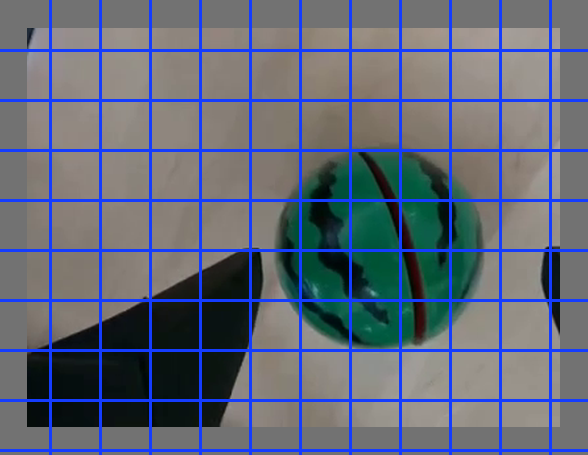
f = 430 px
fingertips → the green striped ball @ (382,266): 1.0 centimetres
